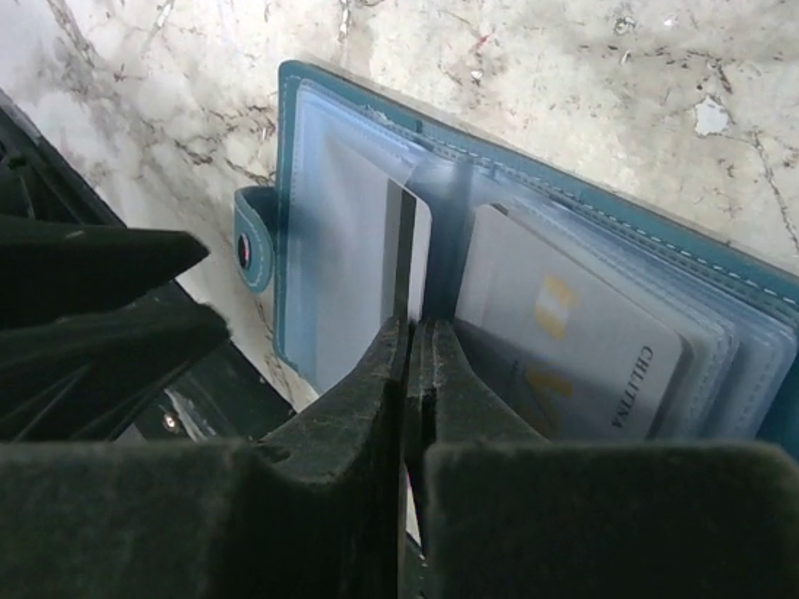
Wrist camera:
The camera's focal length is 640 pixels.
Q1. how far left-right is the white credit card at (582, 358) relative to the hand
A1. Right: 3.3 centimetres

